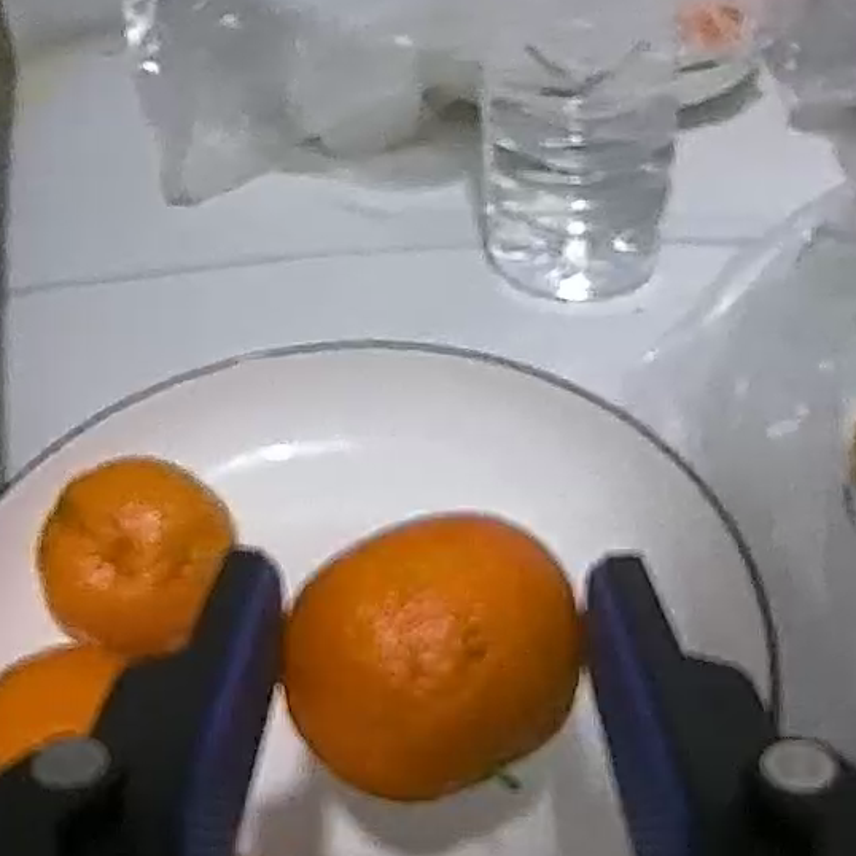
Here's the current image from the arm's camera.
Input: I'm curious how wide the orange @ 436,643 is. [cm] Round it. Spell it out.
Output: Four centimetres
Input: What's the distance to the orange @ 436,643 from the camera position, in cm? Round it. Spell it out.
Output: Eleven centimetres
Input: Measure how far the orange @ 436,643 and the white plate @ 322,441 are from each other. [cm] Round it. Spell it out.
Output: Fourteen centimetres
Input: In this picture, how far from the camera is the white plate @ 322,441, in cm? Round it. Spell it out.
Output: Twenty-five centimetres
